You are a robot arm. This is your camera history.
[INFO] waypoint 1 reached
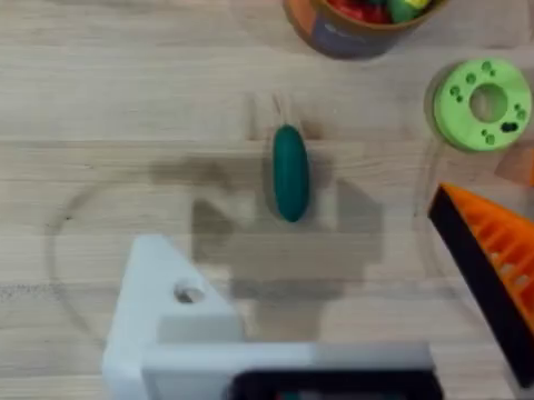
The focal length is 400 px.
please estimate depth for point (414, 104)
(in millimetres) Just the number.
444

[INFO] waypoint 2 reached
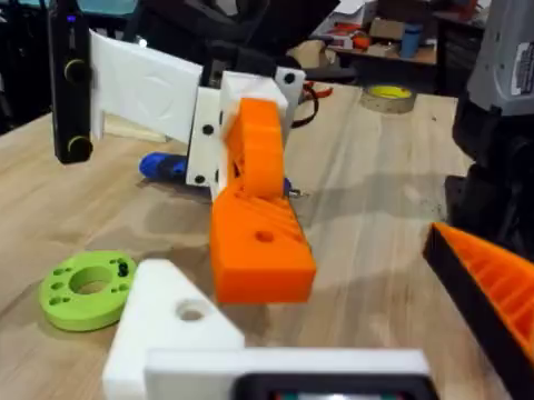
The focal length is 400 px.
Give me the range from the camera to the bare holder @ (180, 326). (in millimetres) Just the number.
128

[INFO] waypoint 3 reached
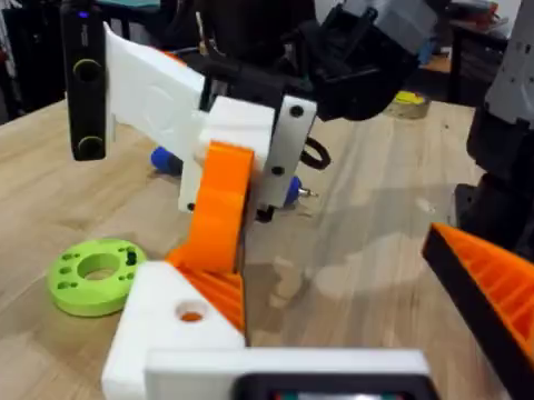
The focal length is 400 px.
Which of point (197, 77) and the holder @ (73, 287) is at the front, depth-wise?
point (197, 77)

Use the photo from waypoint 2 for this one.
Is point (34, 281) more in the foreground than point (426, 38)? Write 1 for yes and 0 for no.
1

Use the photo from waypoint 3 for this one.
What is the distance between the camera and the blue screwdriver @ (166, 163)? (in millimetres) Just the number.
534

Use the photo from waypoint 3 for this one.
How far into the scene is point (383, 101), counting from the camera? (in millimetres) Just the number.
331

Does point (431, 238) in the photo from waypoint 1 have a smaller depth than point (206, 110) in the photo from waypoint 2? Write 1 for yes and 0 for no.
0

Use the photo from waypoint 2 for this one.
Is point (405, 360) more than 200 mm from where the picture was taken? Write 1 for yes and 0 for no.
0

